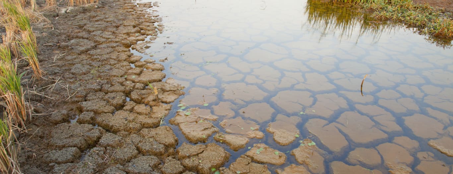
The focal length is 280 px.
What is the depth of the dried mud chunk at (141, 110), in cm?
298.6
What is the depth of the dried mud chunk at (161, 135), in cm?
256.8
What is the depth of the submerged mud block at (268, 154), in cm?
240.6
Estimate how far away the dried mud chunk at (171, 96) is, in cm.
329.7
